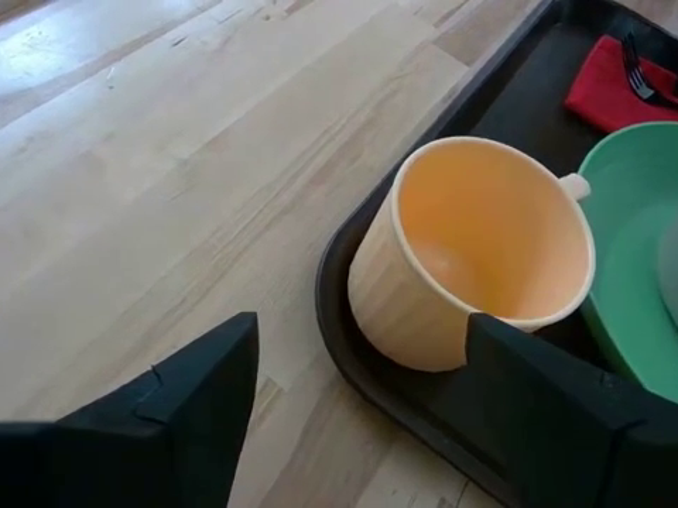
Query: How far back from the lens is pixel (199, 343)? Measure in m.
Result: 0.086 m
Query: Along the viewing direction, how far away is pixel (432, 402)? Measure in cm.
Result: 23.4 cm
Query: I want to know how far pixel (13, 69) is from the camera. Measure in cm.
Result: 27.9 cm
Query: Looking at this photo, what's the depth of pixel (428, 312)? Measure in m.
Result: 0.170 m
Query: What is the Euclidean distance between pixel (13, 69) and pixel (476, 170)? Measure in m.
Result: 0.285 m
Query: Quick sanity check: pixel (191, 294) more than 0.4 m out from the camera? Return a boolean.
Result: false
